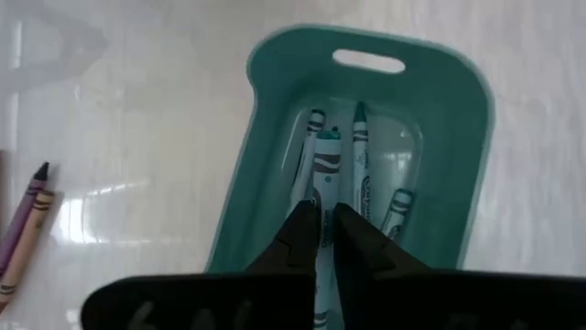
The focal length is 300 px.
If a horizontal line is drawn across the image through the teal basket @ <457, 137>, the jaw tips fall below it.
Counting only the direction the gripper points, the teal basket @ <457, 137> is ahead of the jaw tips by 3.1 centimetres.
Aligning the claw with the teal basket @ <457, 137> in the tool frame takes 6.0 centimetres right and 2.2 centimetres up.
